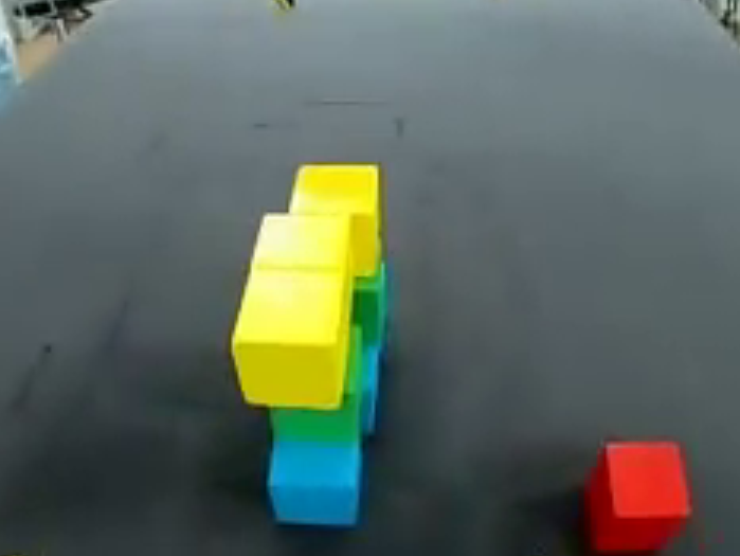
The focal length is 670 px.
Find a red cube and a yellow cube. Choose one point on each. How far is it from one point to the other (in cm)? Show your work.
Red cube: pixel (639, 503), depth ≈ 20.0 cm
Yellow cube: pixel (293, 328), depth ≈ 19.6 cm
Gap across the image ≈ 13.4 cm
Depth gap = 20.0 − 19.6 = 0.4 cm
Straight-line distance = √(gap across the image² + depth gap²) = √(13.4² + 0.4²) = 13.4 cm
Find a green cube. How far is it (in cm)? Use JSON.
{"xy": [287, 424], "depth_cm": 23.0}
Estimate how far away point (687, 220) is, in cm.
34.0
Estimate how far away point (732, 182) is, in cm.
36.1
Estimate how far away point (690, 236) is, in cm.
33.1
